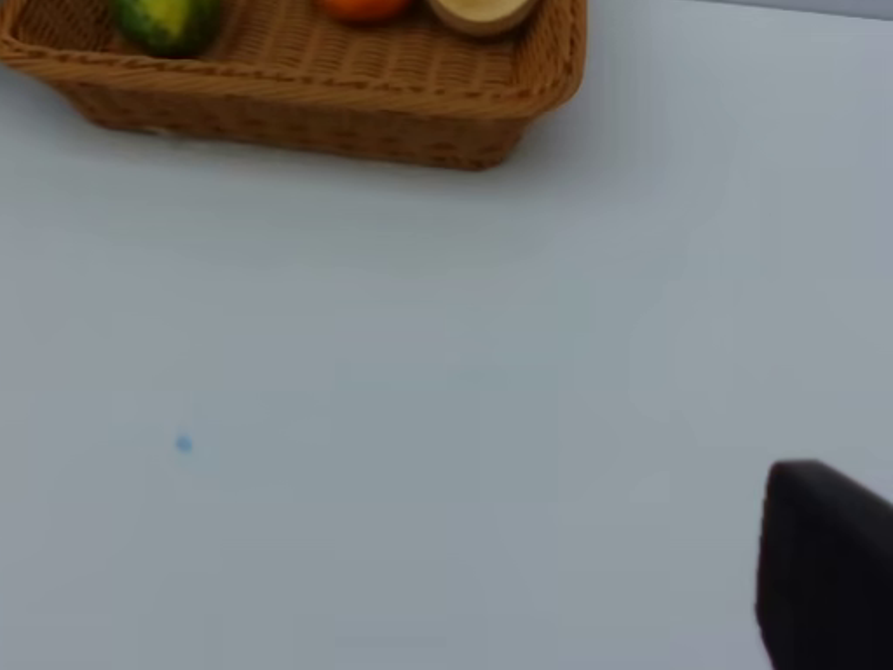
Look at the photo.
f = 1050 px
* **the tan basket seen at (402, 89) approach depth from fingertips:** 38.2 cm
* **the tan basket seen at (402, 89) offset from gripper (L/R):** right by 2.8 cm
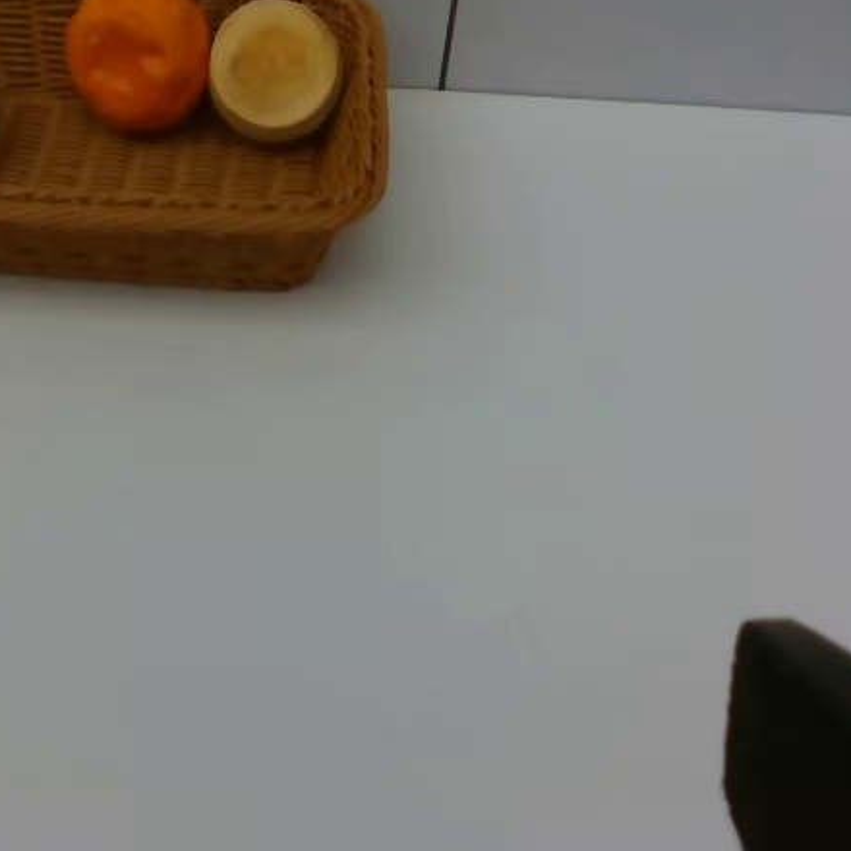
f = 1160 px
* **the tan basket seen at (66, 198) approach depth from fingertips:** 38.6 cm
* **the tan basket seen at (66, 198) offset from gripper (L/R):** left by 8.3 cm
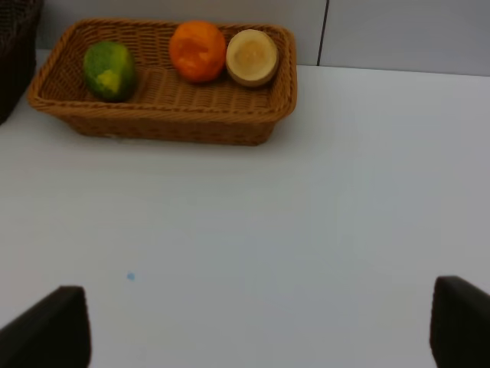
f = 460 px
* **the tan basket seen at (222, 111) approach depth from fingertips:** 38.3 cm
* **the tan basket seen at (222, 111) offset from gripper (L/R):** left by 2.7 cm
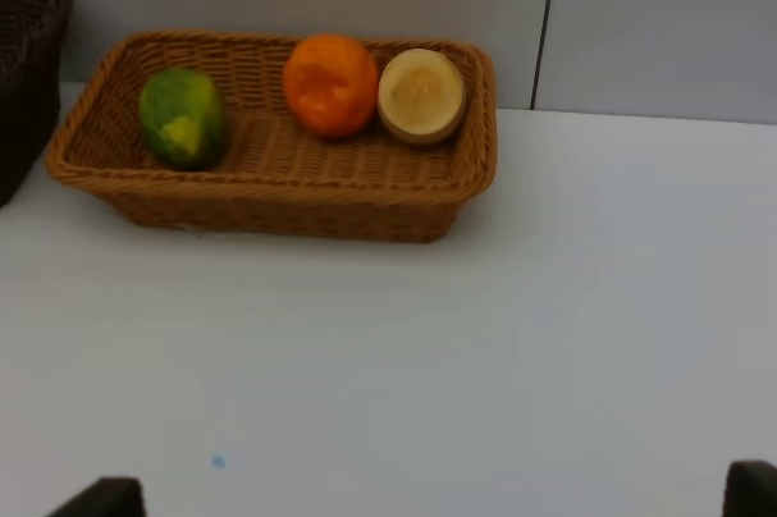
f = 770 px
* **the tan basket seen at (368, 186) approach depth from fingertips:** 38.1 cm
* **the tan basket seen at (368, 186) offset from gripper (L/R):** left by 2.9 cm
